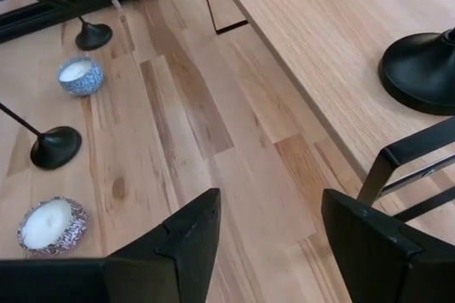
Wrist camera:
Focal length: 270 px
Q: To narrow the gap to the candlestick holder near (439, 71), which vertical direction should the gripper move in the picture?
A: up
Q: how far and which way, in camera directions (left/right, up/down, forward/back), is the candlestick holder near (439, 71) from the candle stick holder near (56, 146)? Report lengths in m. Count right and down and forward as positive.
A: +0.376, -0.040, -0.205
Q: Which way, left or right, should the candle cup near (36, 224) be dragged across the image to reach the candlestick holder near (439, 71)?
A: right
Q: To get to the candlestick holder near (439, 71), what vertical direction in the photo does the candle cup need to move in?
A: up
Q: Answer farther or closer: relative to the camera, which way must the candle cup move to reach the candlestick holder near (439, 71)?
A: closer
